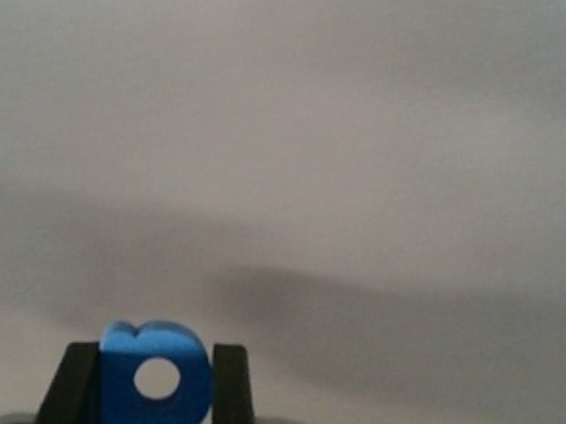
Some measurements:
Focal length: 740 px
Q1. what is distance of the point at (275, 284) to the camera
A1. 20.6 centimeters

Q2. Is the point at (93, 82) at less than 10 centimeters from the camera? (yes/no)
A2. no

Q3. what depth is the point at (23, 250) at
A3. 20.7 centimeters

